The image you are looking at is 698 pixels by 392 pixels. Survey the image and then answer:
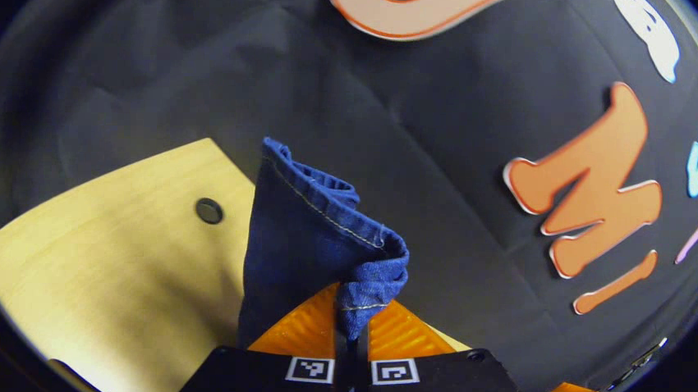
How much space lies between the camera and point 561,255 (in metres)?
0.394

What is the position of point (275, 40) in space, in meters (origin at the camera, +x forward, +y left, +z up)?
(0.379, 0.134, 0.312)

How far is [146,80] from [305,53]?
1.199ft

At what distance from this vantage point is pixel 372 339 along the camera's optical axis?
88 millimetres

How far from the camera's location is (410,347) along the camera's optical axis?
0.264 ft

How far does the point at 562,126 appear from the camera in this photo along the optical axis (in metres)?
0.304

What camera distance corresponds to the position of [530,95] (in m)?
0.305

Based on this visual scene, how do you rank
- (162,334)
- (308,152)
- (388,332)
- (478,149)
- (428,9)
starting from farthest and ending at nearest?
(308,152)
(478,149)
(428,9)
(162,334)
(388,332)

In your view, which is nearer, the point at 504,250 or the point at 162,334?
the point at 162,334

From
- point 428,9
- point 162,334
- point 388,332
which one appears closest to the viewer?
point 388,332

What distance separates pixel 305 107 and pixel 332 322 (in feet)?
1.381

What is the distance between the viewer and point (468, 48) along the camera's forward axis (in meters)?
0.303

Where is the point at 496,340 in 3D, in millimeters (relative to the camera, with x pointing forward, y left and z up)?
(598, -445, -518)

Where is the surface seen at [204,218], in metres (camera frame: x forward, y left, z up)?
(0.409, 0.251, -0.049)

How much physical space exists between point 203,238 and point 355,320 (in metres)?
0.370

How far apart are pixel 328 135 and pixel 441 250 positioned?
1.105 feet

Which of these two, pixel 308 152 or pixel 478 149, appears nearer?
pixel 478 149

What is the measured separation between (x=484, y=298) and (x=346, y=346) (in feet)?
1.924

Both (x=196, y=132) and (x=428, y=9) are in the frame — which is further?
(x=196, y=132)

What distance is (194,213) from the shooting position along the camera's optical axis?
15.58 inches

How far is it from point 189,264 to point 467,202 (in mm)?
465

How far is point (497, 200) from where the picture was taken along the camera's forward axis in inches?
15.97

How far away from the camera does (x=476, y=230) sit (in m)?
0.447
